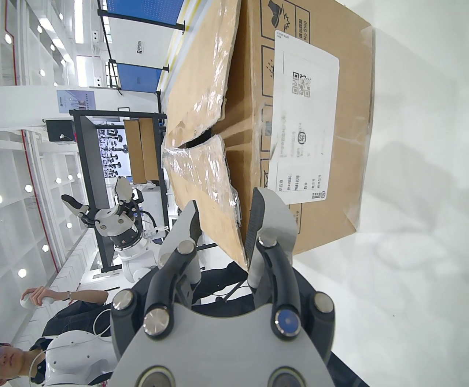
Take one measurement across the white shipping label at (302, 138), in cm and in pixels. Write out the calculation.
Real span: about 13.0 cm
Edges: (300, 203), (307, 43)
Apparent span = sqrt((307 - 300)^2 + (203 - 43)^2) = 160 px
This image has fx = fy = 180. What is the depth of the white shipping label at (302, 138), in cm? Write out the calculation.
Depth = focal length * real span / apparent span = 180 * 13.0 / 160 = 14.6 cm
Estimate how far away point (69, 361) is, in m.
0.36
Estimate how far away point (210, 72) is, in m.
0.14
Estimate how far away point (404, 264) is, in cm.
18.2
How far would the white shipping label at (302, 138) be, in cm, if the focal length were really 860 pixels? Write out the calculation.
Depth = focal length * real span / apparent span = 860 * 13.0 / 160 = 69.9 cm
